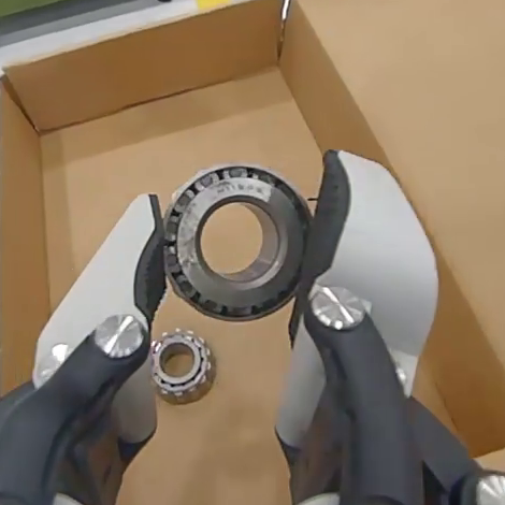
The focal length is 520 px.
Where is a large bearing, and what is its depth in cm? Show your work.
Position in the image: (244, 294)
Edges: (221, 318), (246, 166)
Span in the image = sqrt((246 - 221)**2 + (318 - 166)**2) = 154 px
Real span ~ 3.8 cm
Depth = focal length * real span / span in the image = 520 * 3.8 / 154 = 12.8 cm
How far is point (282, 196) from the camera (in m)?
0.13
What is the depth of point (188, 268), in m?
0.12
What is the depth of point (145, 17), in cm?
150.9
